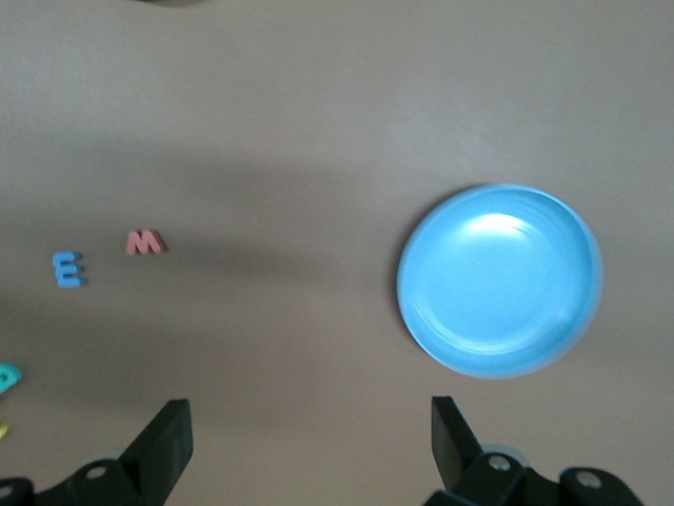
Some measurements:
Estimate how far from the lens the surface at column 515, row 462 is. 4.0 in
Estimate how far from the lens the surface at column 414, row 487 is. 18.9 in
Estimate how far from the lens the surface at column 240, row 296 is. 17.0 in
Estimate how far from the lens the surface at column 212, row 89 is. 15.2 in
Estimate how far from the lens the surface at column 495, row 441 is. 18.3 in
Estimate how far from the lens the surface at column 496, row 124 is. 15.3 in
